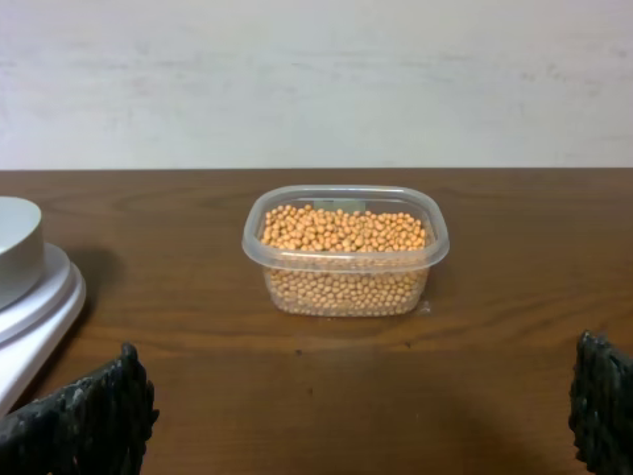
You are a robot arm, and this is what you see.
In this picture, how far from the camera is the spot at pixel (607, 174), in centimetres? 58.1 cm
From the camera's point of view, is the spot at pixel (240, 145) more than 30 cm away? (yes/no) yes
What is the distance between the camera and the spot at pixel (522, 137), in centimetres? 58.1 cm
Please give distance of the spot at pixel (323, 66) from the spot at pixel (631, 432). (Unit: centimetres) 53.2 cm
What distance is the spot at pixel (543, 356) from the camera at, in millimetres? 306 mm
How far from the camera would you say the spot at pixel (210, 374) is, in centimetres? 30.6 cm
